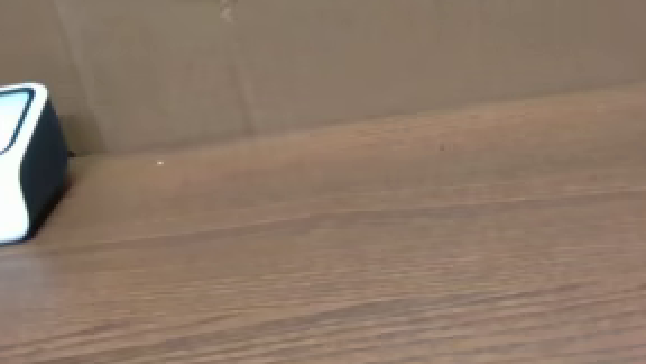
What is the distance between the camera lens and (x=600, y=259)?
0.40 m

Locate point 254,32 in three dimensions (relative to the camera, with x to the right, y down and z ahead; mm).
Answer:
(-58, -126, 611)

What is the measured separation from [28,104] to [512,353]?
429 mm

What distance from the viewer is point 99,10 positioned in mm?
618

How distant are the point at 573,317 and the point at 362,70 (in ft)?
1.02

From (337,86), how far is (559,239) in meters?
0.26

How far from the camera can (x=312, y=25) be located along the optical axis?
603mm

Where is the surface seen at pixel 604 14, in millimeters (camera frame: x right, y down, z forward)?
(220, -131, 570)

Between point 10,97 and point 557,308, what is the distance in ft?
1.51

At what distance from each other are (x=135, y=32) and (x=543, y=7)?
0.34 metres

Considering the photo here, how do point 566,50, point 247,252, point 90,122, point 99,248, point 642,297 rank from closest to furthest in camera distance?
point 642,297 → point 247,252 → point 99,248 → point 566,50 → point 90,122

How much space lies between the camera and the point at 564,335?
1.176ft

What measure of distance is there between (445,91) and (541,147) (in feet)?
0.38

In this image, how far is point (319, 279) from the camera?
436mm

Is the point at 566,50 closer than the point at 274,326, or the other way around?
the point at 274,326

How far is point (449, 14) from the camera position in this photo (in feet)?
1.92

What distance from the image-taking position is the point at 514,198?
0.47 meters

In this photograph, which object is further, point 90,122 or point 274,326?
point 90,122

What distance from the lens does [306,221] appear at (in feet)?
1.64

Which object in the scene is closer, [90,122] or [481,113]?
[481,113]

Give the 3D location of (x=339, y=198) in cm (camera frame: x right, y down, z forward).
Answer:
(1.2, 1.2, 51.7)

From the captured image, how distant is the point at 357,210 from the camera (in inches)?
19.68

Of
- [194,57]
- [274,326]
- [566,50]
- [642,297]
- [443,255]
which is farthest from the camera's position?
[194,57]
